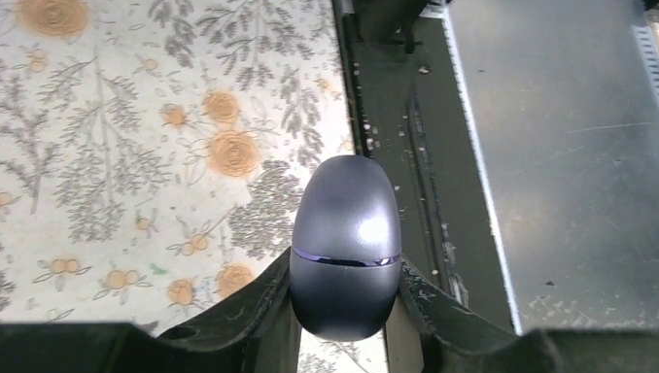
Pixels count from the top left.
(1) How far back from the lens is the surface at (631, 6)?
Solution: 611 millimetres
(2) How far away from the viewer does the surface at (18, 242) sit?
Solution: 285 millimetres
(3) Let me know the depth of the surface at (58, 219).
Solution: 296 millimetres
